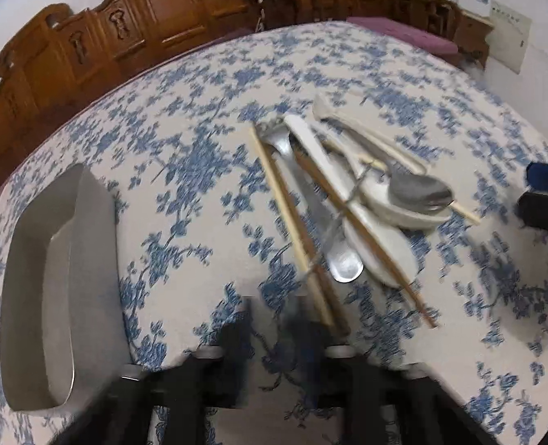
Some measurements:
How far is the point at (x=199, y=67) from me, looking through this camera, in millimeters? Maybe 396 mm.
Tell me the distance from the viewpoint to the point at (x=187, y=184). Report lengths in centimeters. Roughly 20.9 cm.
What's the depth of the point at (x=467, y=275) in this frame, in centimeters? 12.7 cm or so.
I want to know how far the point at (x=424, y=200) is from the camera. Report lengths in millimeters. It's about 142 mm away.
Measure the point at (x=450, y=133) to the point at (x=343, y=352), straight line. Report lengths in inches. Approximately 9.7 in.
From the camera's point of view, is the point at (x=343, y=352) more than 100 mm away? no
